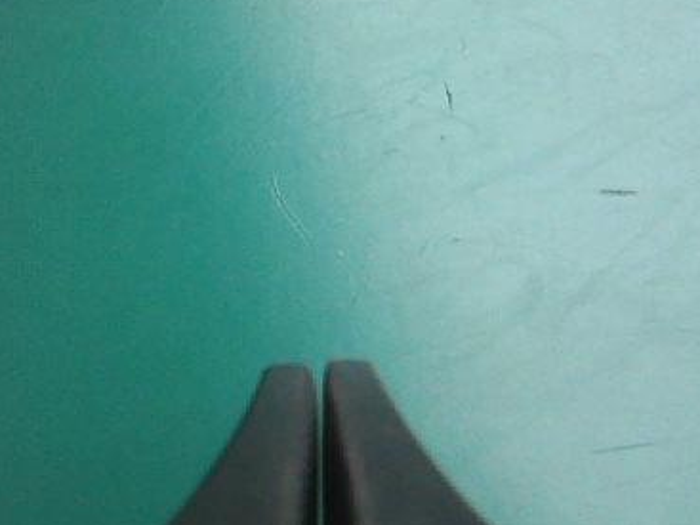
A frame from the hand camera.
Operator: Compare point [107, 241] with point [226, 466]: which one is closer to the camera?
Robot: point [226, 466]
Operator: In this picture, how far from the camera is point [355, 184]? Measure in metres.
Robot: 0.246 metres
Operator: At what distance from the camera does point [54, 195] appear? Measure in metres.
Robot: 0.251 metres
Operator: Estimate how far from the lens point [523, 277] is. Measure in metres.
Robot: 0.236 metres
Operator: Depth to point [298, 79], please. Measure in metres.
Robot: 0.255 metres
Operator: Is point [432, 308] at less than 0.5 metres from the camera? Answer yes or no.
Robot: yes
